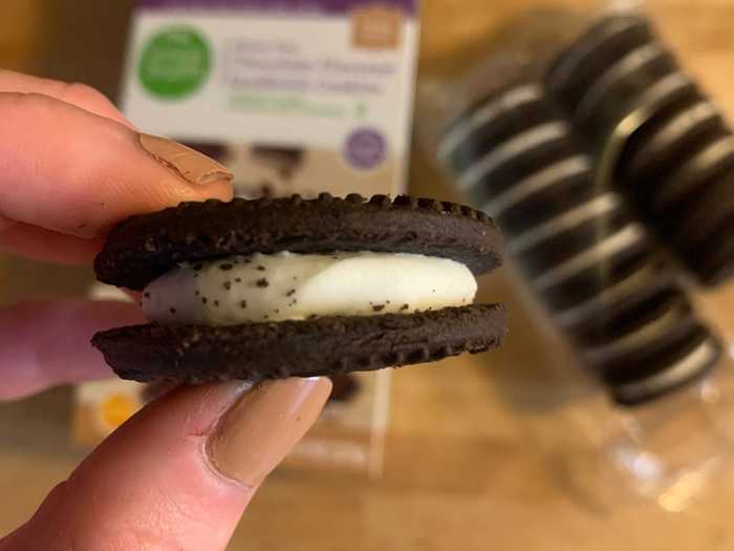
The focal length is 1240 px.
Measured along its longest side, the white cream filling at (306, 287) is about 38 mm.
The estimated length of the dark chocolate cookie wafer at (297, 345) is 44 mm.
The distance from the camera to the chocolate sandwich cookie at (300, 285) is 142 mm.
